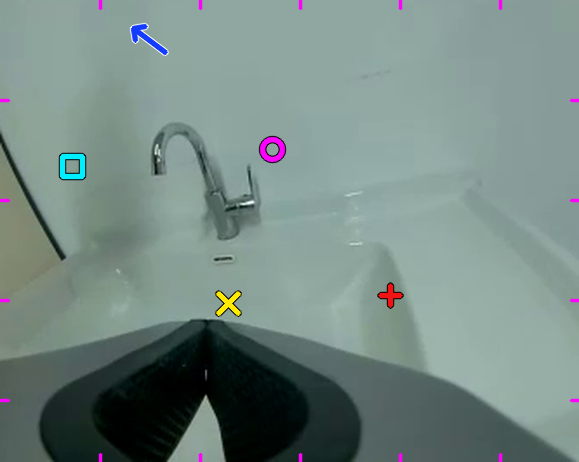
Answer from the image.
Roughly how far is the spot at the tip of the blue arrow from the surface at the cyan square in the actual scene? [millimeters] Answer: The Euclidean distance from the spot at the tip of the blue arrow to the surface at the cyan square measures 462 mm.
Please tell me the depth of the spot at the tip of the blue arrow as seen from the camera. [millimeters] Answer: The depth at the spot at the tip of the blue arrow is 424 mm.
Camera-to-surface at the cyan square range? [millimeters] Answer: In camera coordinates, the surface at the cyan square has a depth of 604 mm.
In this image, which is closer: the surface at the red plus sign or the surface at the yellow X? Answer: Of the surface at the red plus sign and the surface at the yellow X, the lower depth value goes to the surface at the red plus sign.
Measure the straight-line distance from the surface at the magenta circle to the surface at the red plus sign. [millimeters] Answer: The surface at the magenta circle and the surface at the red plus sign are 349 mm apart.
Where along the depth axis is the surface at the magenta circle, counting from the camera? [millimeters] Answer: In camera coordinates, the surface at the magenta circle has a depth of 537 mm.
